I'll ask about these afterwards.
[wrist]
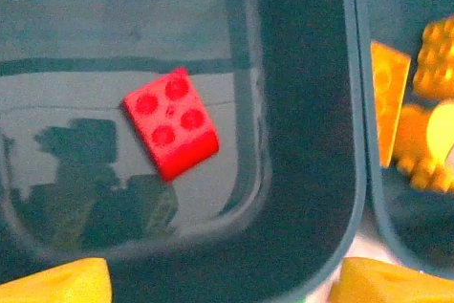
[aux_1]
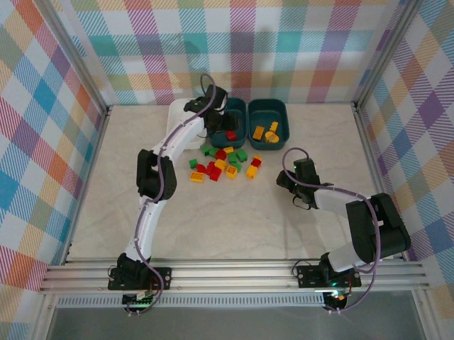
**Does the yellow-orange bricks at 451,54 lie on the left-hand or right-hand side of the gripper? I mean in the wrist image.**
right

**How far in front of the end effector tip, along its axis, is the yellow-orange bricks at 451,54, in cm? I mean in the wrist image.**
15.8

